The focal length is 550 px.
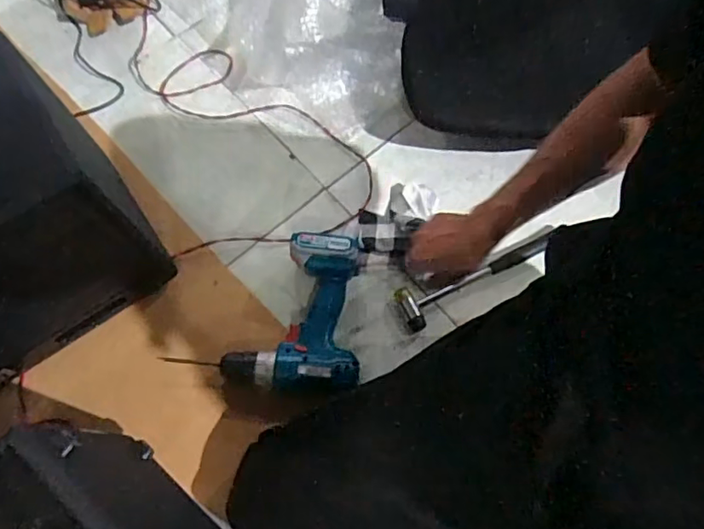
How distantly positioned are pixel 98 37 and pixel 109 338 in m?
0.524

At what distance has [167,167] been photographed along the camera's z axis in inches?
33.14

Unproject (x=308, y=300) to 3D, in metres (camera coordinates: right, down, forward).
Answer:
(-0.063, 0.052, 0.779)

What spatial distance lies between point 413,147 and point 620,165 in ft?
1.364

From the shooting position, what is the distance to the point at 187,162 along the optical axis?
0.846m

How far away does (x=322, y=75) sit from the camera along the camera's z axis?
852mm

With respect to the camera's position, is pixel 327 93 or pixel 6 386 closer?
pixel 6 386

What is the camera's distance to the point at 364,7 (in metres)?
0.936

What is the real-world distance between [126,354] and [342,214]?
0.363 m

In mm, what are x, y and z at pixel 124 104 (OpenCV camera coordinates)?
(-367, -258, 881)

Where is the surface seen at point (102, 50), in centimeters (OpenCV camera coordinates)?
(-41.9, -35.9, 91.7)

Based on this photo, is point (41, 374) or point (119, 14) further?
point (119, 14)

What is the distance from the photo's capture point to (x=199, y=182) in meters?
0.833

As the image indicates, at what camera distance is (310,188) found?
0.842m

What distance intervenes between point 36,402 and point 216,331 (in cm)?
26.0

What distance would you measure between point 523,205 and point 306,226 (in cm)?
35.9

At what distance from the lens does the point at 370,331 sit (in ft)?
2.527

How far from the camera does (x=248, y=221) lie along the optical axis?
0.818 m

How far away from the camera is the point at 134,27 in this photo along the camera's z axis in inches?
36.86

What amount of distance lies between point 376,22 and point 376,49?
76 mm

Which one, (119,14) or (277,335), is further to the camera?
(119,14)
